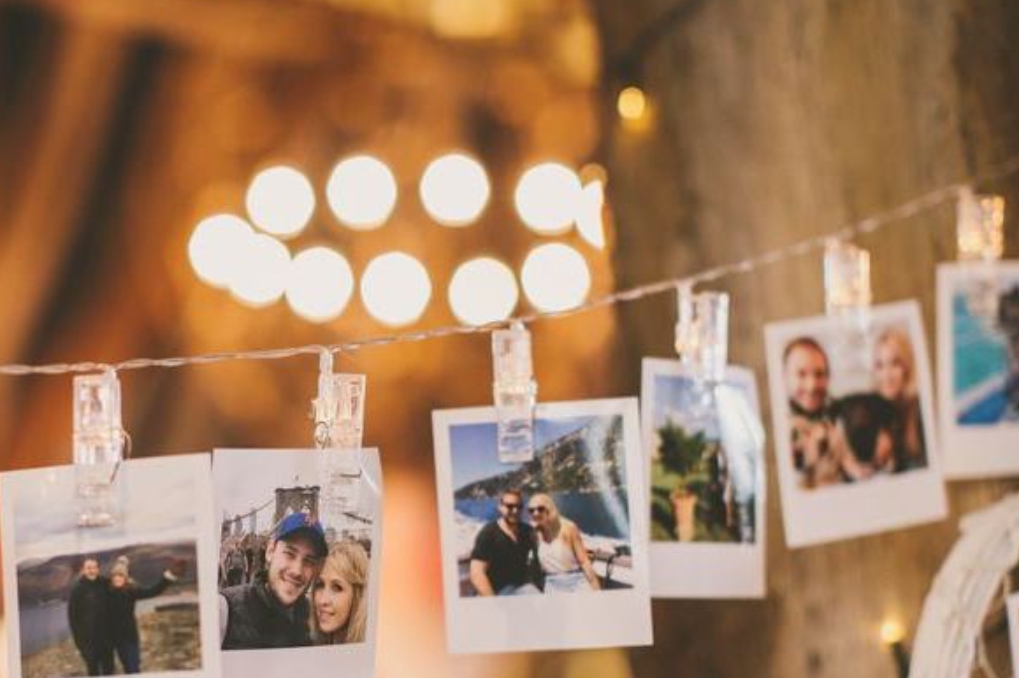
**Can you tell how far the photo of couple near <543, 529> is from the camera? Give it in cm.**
99.9 centimeters, roughly.

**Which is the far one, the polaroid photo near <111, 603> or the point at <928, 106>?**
It would be the point at <928, 106>.

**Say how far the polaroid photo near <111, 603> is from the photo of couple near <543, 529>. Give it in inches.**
Estimated: 7.0 inches.

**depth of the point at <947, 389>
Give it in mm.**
1081 millimeters, roughly.

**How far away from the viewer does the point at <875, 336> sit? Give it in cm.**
Close to 106.1 centimeters.

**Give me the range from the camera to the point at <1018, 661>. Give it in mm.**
Roughly 1076 millimeters.

